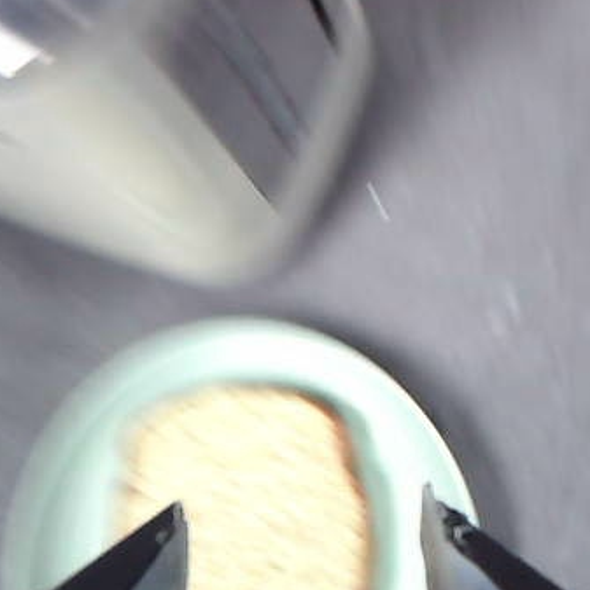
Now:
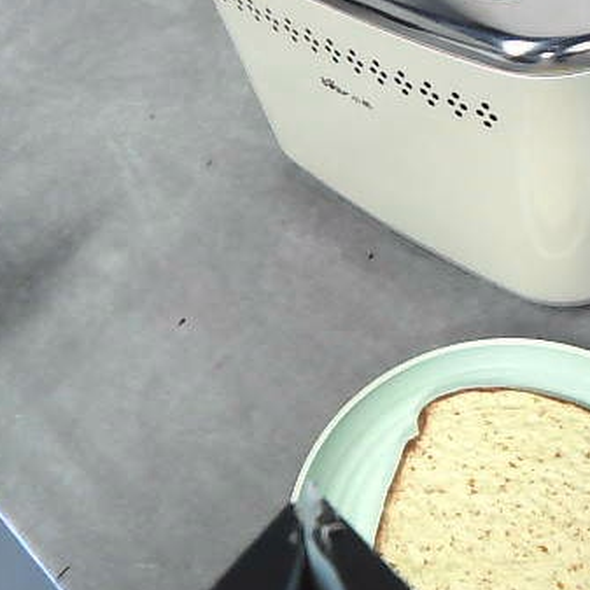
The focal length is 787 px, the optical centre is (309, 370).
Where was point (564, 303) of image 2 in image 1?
[236, 265]
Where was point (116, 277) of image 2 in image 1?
out of view
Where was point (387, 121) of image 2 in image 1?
out of view
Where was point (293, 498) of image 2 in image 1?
[20, 578]
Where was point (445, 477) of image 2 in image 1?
hidden
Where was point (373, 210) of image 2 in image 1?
[11, 215]
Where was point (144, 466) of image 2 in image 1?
out of view
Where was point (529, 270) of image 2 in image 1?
[176, 258]
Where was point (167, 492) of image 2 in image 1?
out of view
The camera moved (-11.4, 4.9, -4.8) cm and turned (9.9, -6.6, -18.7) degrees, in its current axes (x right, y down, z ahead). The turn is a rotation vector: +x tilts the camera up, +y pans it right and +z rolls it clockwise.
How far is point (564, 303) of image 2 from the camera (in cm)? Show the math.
In image 1: (236, 265)
Lens distortion: small
Corrected for the turn = (236, 265) rotated by (-9.9, 6.6, 18.7) degrees = (341, 396)
Parallax in x = 341 - 564 = -223 px
Pixels from centre = 341 - 309 = 32 px
Depth = (focal length * move right - pixels from centre * move ahead) / parallax = (787 * (-11.4) - 32 * (-4.8)) / (-223) = (-8971.8 - (-153.6)) / (-223) = -8818.2 / (-223) = 39.5 cm
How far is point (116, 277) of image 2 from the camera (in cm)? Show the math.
In image 1: out of view, so can't triangulate
Estimated depth ~ 51.3 cm
